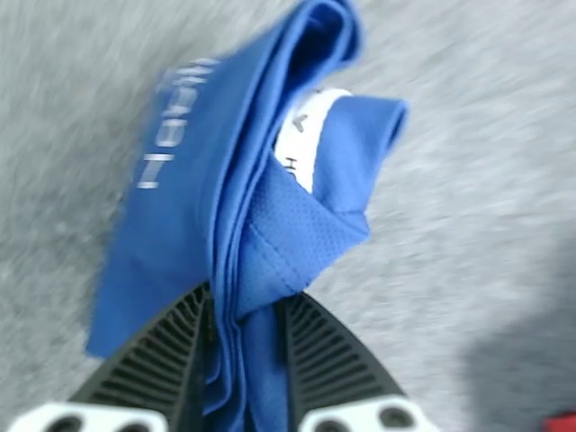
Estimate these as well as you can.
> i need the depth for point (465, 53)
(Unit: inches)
Along the camera's viewing axis, point (465, 53) is 9.9 inches out.
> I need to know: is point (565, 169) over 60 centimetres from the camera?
Nope
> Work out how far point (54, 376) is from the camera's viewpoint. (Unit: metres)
The camera is separated from point (54, 376) by 0.246 metres.
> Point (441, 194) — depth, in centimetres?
The distance between the lens and point (441, 194) is 24.3 centimetres.
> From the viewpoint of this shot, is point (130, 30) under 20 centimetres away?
Nope
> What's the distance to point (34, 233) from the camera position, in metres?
The estimated depth of point (34, 233) from the camera is 0.259 metres.
